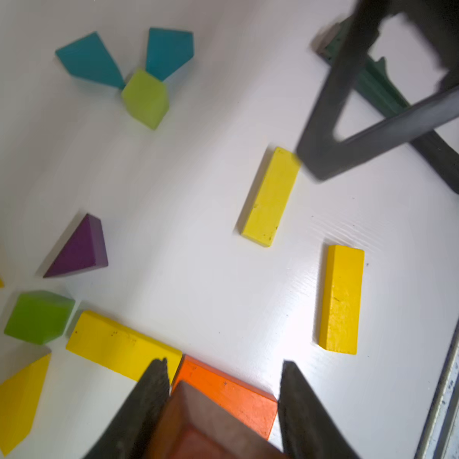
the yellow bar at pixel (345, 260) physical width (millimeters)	33
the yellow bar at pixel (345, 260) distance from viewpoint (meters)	0.240
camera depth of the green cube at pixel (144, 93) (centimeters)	22.9
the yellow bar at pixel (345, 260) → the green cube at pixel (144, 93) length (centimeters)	23.3
